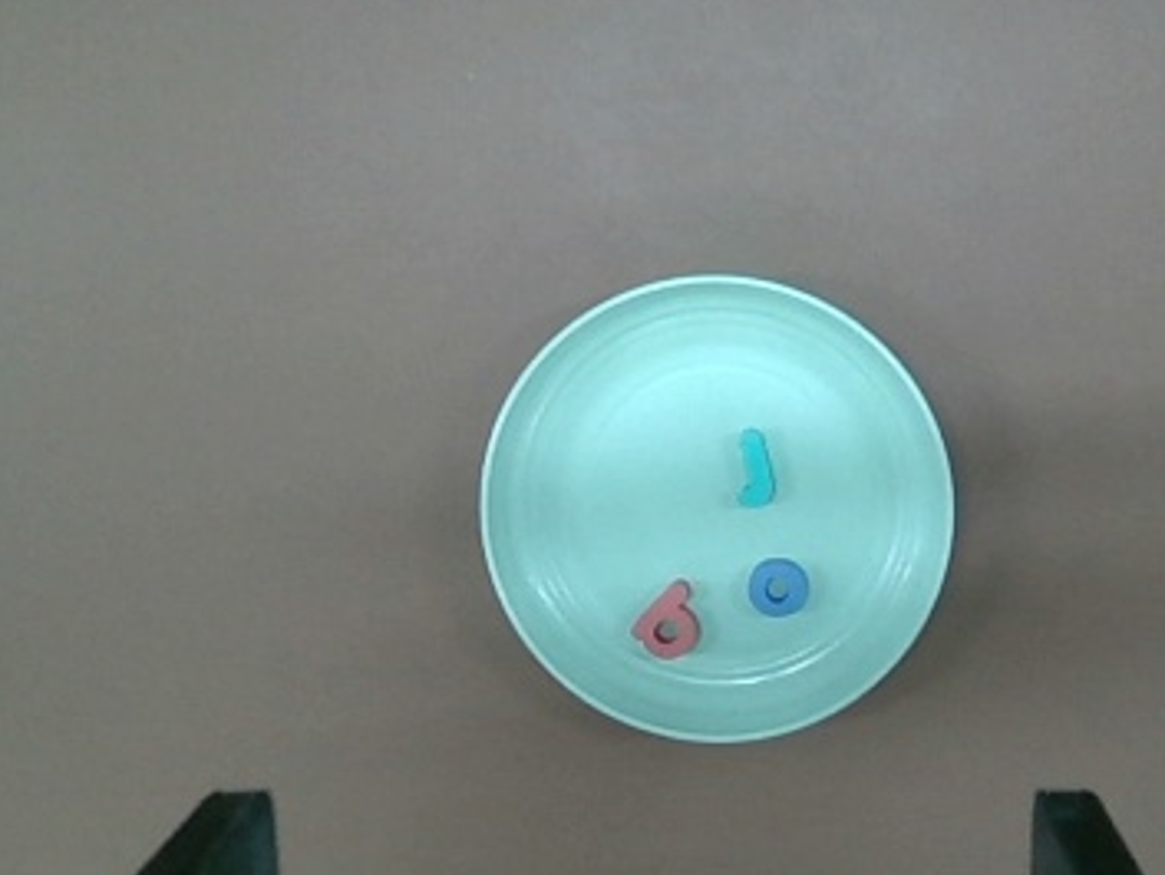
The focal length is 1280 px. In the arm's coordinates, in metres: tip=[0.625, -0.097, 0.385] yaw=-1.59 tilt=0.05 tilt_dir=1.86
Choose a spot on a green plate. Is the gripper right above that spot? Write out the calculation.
Green plate: pixel (635, 457)
Spot straight below the gripper: (762, 385)
Error right in the picture ≈ -0.055 m
Error up in the picture ≈ -0.030 m
Picture right, in the arm's axes = (cos(yaw), sin(yaw)) = (cos(-1.59), sin(-1.59)) = (-0.019, -1.000)
Picture up, in the arm's axes = (-sin(yaw), cos(yaw)) = (1.000, -0.019)
Move = error right × picture right + error up × picture up = -0.055 × (-0.019, -1.000) + (-0.030) × (1.000, -0.019) = (-0.029, 0.056) m
New position = tip + move = (0.625, -0.097) + (-0.029, 0.056) = (0.596, -0.041) m
Length of the move = √((-0.029)² + 0.056²) = 0.063 m
Lined up (within 0.02 m)? 0.063 ≥ 0.02, so no
